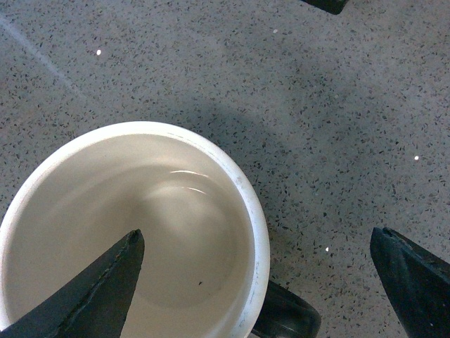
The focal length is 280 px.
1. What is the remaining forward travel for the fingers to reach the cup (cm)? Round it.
approx. 4 cm
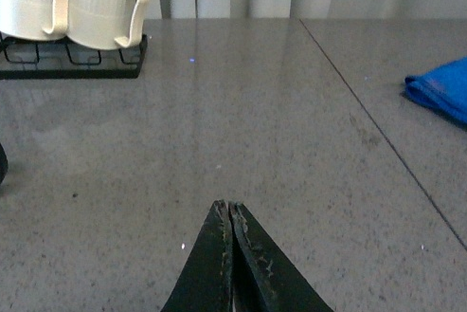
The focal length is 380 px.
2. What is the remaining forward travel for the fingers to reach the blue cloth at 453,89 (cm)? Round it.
approx. 31 cm
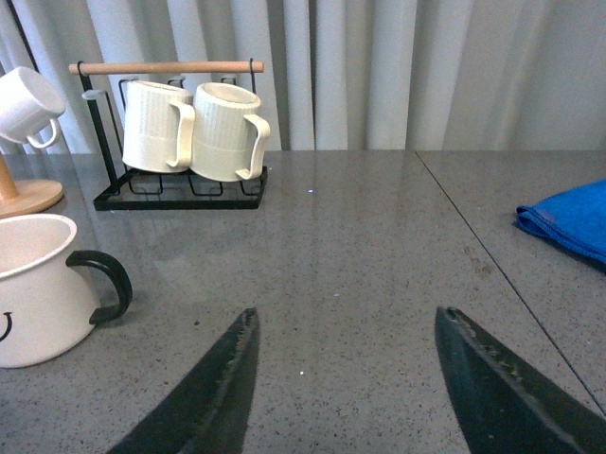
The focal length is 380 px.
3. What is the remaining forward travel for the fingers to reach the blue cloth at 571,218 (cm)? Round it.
approx. 31 cm
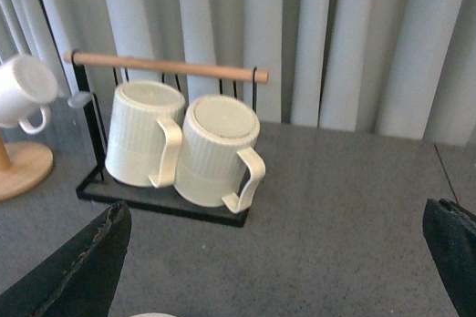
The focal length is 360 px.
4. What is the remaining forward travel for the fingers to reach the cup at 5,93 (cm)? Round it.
approx. 31 cm
